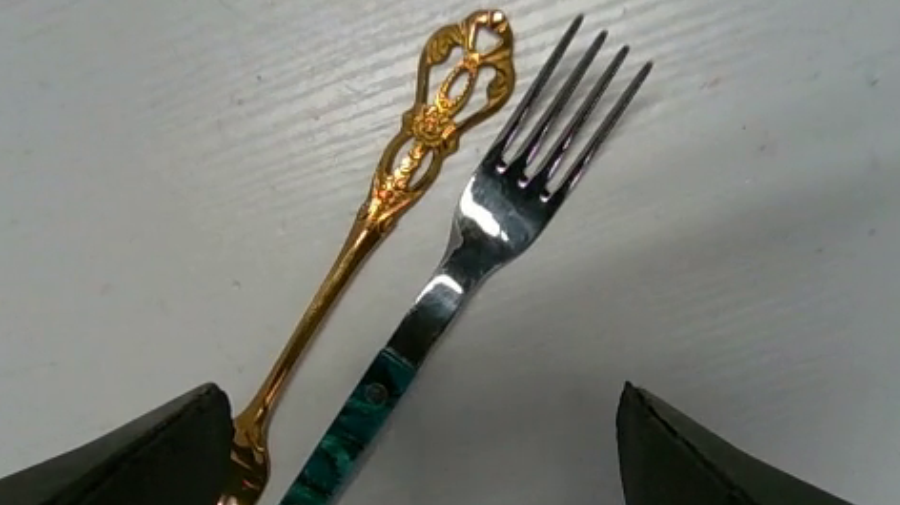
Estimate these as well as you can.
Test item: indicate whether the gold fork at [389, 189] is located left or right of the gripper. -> Looks like left.
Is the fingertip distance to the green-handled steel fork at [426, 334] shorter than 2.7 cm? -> nope
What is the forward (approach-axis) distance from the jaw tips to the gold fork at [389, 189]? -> 7.7 cm in the pointing direction.
